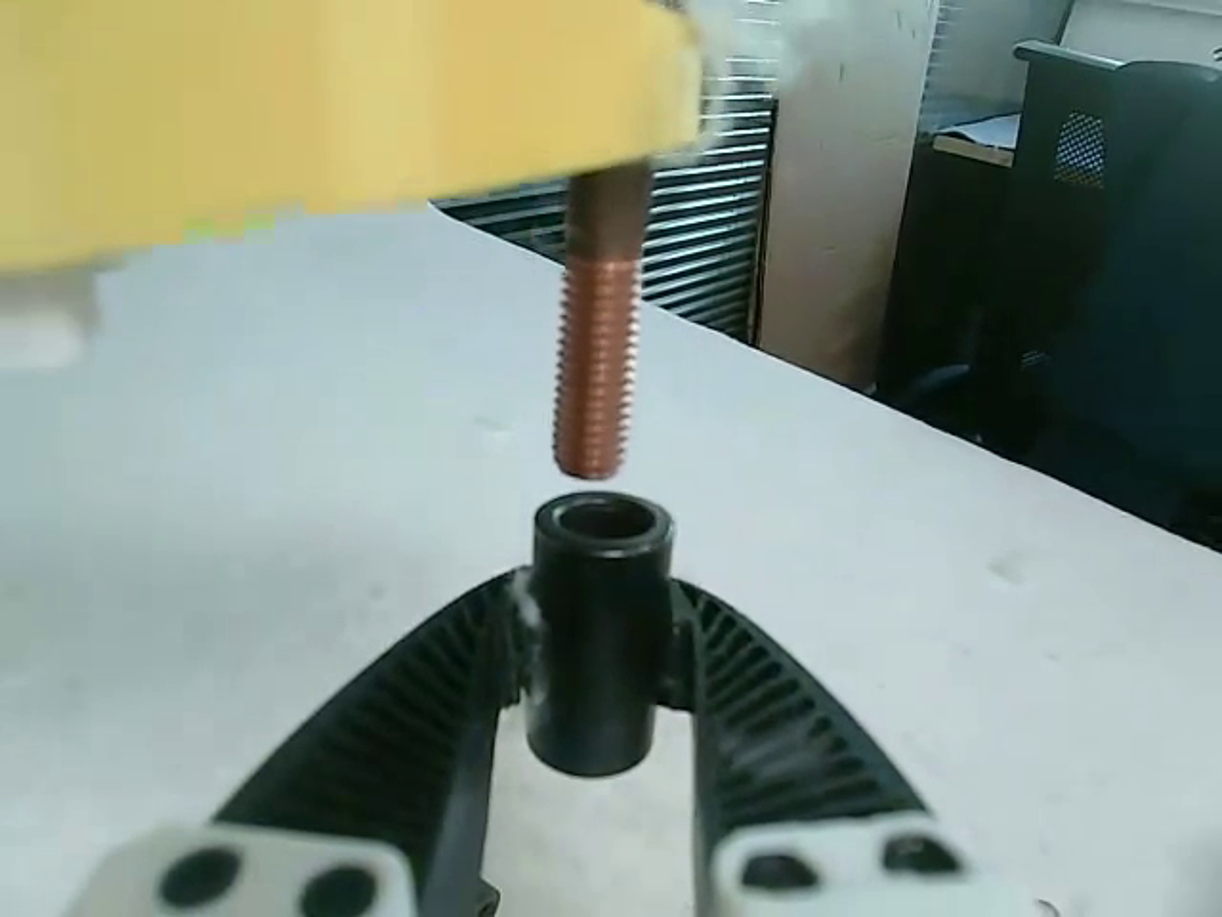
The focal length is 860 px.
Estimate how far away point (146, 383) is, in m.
0.417
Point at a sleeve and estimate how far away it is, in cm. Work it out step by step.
Pixel: (600, 642)
Edges: (520, 634), (673, 634)
Size in the image = 673 - 520 = 153 px
Real size ~ 2.2 cm
Distance = focal length * real size / size in the image = 860 * 2.2 / 153 = 12.4 cm
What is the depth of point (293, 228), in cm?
62.1
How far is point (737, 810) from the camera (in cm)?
8.6
